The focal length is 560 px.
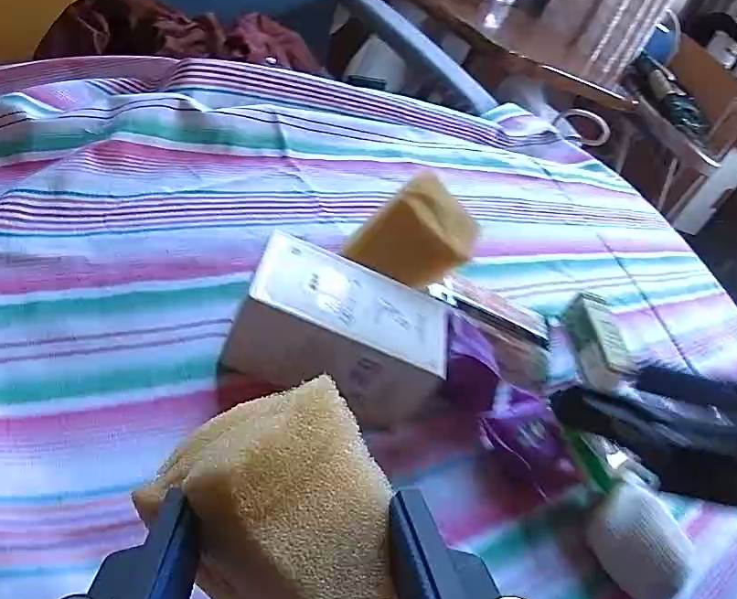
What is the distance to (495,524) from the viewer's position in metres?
0.269

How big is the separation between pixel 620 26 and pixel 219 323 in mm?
1600

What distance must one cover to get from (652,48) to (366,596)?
213.1 centimetres

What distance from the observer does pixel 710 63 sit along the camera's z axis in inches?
69.06

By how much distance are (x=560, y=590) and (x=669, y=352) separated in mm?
309

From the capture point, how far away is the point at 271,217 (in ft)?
1.172

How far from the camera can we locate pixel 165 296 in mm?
278

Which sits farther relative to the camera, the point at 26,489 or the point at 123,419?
the point at 123,419

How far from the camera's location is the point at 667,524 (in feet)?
0.855

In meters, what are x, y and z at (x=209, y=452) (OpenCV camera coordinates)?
(-0.032, 0.031, 0.107)

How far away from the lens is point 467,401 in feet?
0.997

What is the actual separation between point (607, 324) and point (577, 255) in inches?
5.39

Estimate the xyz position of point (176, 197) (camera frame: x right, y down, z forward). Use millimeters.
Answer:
(-118, -65, 332)

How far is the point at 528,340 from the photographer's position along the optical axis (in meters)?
0.355

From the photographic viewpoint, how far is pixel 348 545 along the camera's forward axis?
0.100 meters

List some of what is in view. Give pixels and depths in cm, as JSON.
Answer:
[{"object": "cluttered side table", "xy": [488, 18], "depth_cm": 104.3}, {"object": "striped cloth", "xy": [31, 265], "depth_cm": 25.1}, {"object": "yellow sponge", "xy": [283, 521], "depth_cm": 9.8}]

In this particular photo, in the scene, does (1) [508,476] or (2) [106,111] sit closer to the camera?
(1) [508,476]

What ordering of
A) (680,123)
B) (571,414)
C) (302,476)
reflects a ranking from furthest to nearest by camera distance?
(680,123), (571,414), (302,476)
